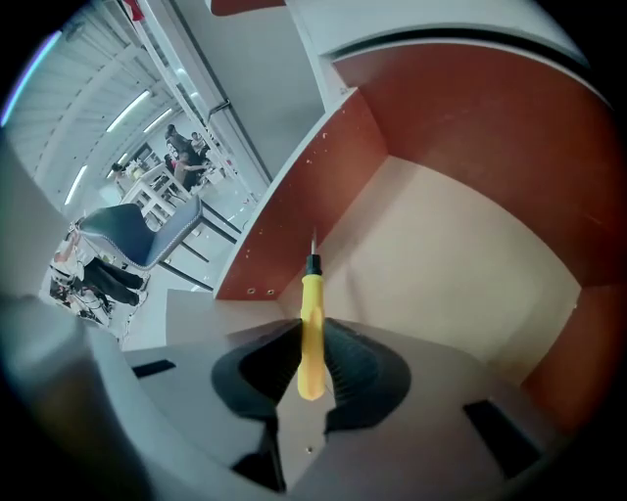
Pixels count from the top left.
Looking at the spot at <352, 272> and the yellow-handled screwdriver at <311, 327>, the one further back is the spot at <352, 272>.
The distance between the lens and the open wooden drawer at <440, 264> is 10.6 cm.
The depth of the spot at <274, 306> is 21.5 cm.
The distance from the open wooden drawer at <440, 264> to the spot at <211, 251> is 136.1 cm.
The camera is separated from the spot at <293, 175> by 12.1 cm.
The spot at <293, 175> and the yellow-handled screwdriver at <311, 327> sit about 12.7 cm from each other.
